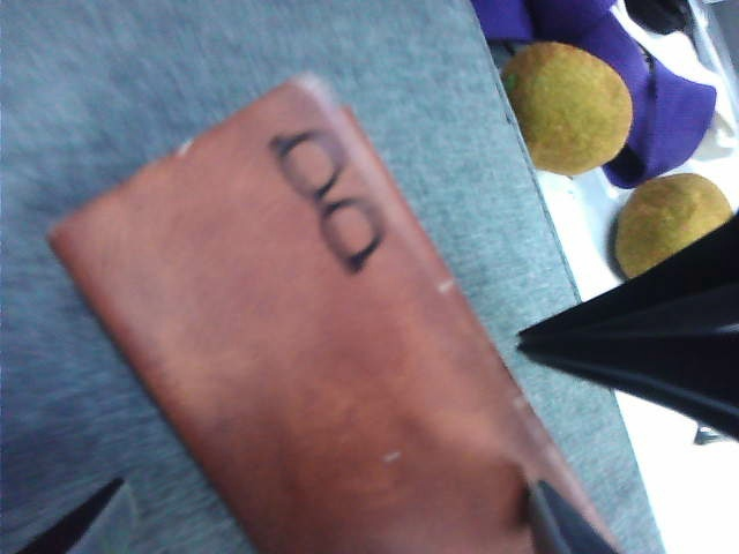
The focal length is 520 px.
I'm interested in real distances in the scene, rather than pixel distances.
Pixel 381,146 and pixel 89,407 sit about 115 millimetres from each other.
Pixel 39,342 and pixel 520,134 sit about 192 millimetres from each other.
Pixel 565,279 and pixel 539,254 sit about 17 millimetres from each other.
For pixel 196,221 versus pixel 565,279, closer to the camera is pixel 196,221.
